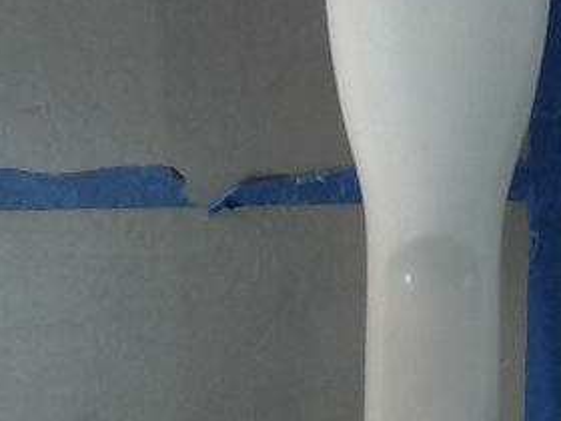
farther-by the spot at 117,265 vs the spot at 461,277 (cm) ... 6.6
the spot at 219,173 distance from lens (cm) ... 21.4
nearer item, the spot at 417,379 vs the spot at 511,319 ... spot at 417,379
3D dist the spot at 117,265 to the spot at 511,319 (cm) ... 9.3
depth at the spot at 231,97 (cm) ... 20.9
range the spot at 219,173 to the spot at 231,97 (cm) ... 1.8
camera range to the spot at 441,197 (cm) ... 15.6
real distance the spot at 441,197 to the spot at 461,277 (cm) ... 1.4
